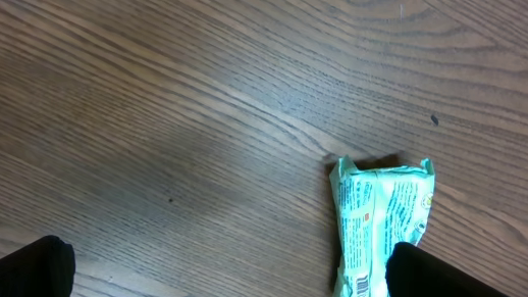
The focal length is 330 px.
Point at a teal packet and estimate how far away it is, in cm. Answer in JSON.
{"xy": [383, 196], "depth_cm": 23.8}
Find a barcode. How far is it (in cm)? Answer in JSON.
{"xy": [363, 281], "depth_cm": 25.1}
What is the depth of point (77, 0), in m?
0.232
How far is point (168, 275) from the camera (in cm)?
26.2
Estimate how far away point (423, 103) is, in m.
0.264
